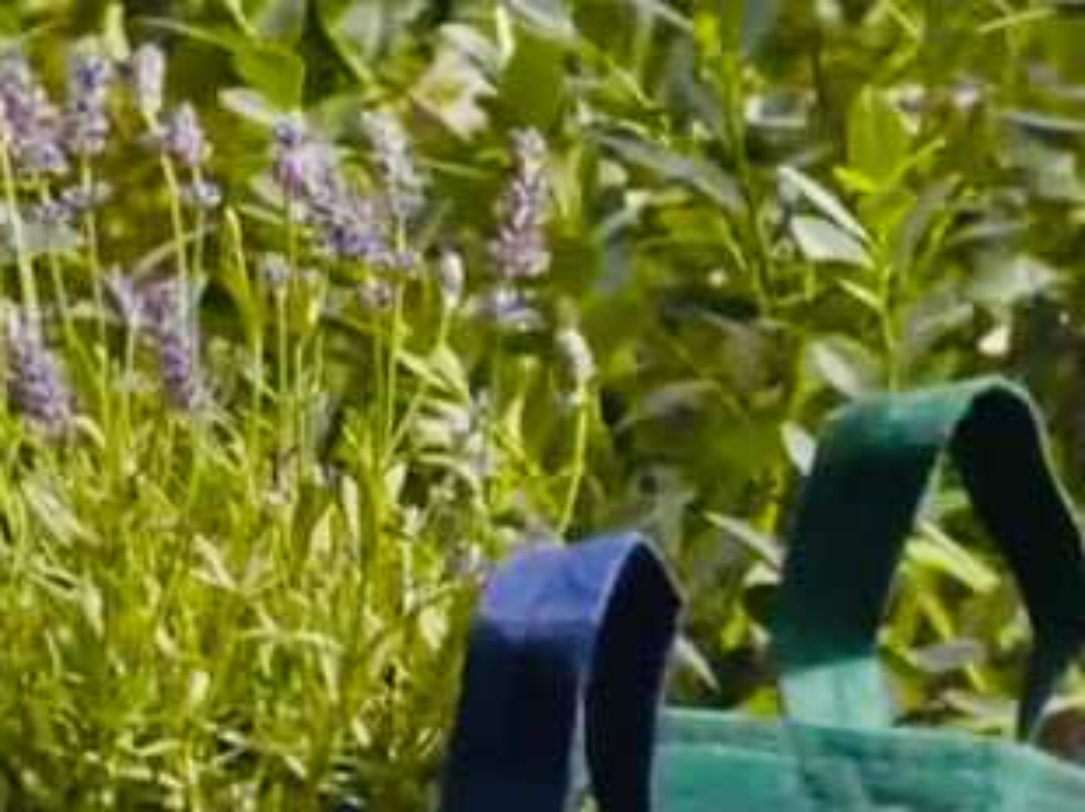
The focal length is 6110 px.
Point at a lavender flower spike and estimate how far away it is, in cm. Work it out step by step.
Location: (523, 211)
Opposite edges: (519, 278), (533, 131)
Size in the image = sqrt((533 - 519)^2 + (278 - 131)^2) = 148 px
Actual size ≈ 5.0 cm
Depth = focal length * actual size / size in the image = 6110 * 5.0 / 148 = 206.4 cm
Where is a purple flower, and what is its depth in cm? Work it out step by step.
Location: (330, 201)
Opposite edges: (274, 127), (386, 267)
Size in the image = sqrt((386 - 274)^2 + (267 - 127)^2) = 179 px
Actual size ≈ 6.1 cm
Depth = focal length * actual size / size in the image = 6110 * 6.1 / 179 = 208.2 cm
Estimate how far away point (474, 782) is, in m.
1.93
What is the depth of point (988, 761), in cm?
224.7
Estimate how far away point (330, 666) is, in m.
2.02
